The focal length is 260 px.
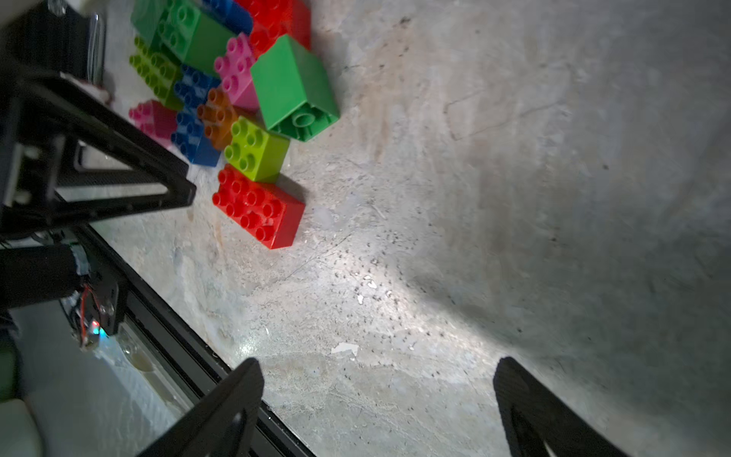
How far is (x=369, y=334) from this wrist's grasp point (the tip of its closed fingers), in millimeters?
68

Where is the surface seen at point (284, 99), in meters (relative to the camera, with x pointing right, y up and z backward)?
(-0.048, 0.064, -0.140)

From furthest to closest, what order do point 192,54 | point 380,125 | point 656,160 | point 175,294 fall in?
point 175,294, point 192,54, point 380,125, point 656,160

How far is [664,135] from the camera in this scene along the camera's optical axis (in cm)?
10.3

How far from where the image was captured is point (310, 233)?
0.178 metres

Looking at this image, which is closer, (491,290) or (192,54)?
(491,290)

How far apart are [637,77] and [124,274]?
0.446 metres

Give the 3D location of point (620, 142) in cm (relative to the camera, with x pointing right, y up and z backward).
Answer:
(10.5, 3.3, -10.8)

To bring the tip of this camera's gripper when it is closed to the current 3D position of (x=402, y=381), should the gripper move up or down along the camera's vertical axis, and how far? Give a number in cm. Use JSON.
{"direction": "down", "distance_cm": 3.7}

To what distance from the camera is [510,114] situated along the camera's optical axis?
125 millimetres

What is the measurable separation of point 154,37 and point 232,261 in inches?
6.64

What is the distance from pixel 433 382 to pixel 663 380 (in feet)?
0.321

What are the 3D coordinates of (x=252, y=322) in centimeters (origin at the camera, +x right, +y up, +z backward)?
(-9.6, -7.2, -20.6)

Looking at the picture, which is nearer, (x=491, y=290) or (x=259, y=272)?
(x=491, y=290)

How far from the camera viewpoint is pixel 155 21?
19.0 centimetres

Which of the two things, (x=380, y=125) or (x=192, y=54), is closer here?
(x=380, y=125)

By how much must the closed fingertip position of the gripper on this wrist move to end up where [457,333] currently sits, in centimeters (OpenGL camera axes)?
(4.6, -0.4, -4.5)

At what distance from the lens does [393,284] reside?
0.154 metres

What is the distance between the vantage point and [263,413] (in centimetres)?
20.3

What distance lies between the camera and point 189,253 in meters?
0.238

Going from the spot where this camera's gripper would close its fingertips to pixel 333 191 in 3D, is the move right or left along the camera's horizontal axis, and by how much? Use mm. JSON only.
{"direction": "left", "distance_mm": 26}

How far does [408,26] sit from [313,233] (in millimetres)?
129

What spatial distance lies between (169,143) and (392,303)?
24.0 cm

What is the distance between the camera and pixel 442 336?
5.64 inches

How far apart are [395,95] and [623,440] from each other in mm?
189

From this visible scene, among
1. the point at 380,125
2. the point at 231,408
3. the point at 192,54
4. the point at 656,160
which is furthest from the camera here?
the point at 192,54

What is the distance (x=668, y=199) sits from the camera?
10.3 centimetres
